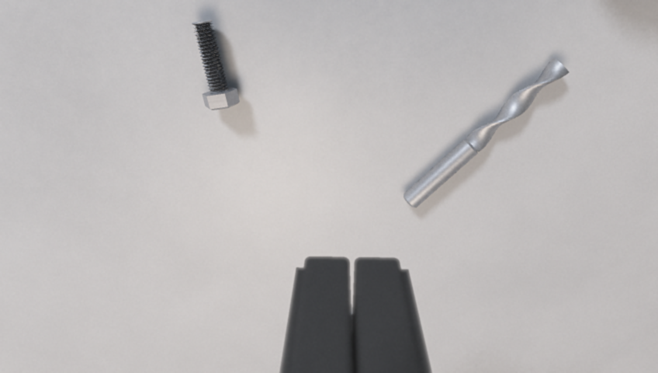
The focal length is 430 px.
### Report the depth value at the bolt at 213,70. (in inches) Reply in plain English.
From where the picture was taken, the bolt at 213,70 is about 6.5 inches away.

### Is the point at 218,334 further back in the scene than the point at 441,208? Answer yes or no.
yes

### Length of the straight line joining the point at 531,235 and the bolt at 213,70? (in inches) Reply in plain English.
Taking depth into account, the point at 531,235 and the bolt at 213,70 are 6.5 inches apart.

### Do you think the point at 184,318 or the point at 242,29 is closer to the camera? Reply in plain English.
The point at 184,318 and the point at 242,29 differ in depth, and the closer of them is the point at 242,29.

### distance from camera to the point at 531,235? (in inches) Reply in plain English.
The z-distance from the camera to the point at 531,235 is 8.2 inches.

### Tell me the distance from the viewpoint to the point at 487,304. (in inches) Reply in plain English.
Measured from the camera, the point at 487,304 is 8.9 inches away.

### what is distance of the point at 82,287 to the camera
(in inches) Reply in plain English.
The scene depth at the point at 82,287 is 8.6 inches.

